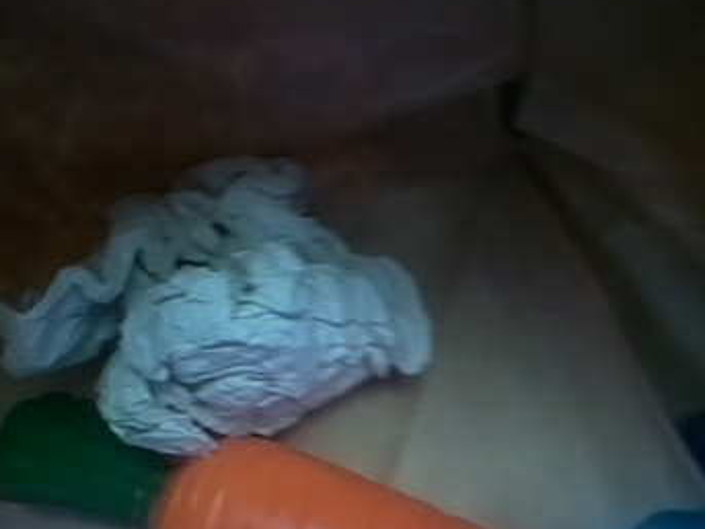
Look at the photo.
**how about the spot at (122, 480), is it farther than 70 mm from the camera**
Yes

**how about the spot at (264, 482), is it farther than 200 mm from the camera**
No

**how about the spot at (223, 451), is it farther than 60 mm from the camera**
Yes

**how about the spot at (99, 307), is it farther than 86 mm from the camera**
Yes

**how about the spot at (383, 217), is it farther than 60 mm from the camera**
Yes

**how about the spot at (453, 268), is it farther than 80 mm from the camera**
Yes

